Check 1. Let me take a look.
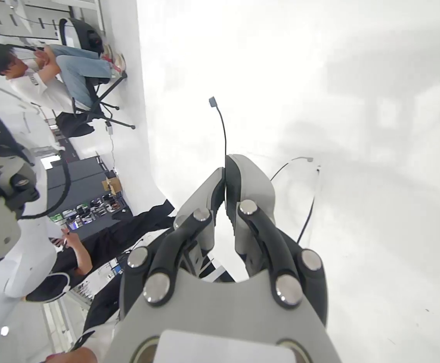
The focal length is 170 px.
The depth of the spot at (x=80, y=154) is 4492 millimeters.
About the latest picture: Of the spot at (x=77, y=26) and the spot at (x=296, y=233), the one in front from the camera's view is the spot at (x=296, y=233).
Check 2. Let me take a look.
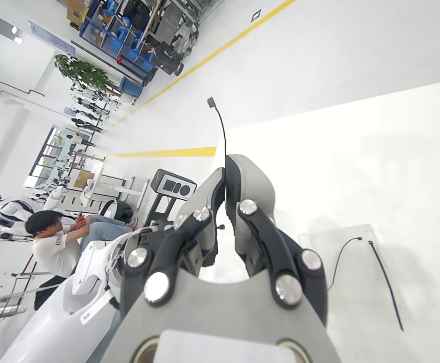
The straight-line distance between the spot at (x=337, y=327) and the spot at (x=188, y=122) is 2362 millimeters.
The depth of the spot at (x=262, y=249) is 71 millimeters.
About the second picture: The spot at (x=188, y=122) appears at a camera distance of 2300 millimeters.
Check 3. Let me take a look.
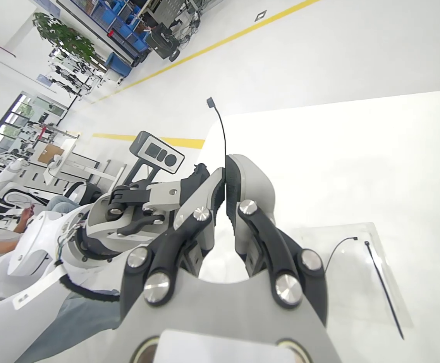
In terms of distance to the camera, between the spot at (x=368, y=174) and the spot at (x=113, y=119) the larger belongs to the spot at (x=113, y=119).
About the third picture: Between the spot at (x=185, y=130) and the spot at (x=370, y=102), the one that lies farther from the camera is the spot at (x=185, y=130).
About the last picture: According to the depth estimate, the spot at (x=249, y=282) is 65 millimeters from the camera.
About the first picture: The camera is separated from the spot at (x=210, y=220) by 84 millimeters.
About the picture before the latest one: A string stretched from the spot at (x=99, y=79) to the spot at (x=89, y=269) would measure 5545 millimeters.
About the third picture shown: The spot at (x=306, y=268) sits 67 millimeters from the camera.
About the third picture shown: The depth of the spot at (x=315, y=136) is 313 millimeters.
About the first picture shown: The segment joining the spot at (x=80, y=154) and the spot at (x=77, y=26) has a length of 3487 millimeters.
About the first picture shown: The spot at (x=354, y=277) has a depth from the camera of 197 millimeters.
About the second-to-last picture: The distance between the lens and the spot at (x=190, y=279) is 66 millimeters.
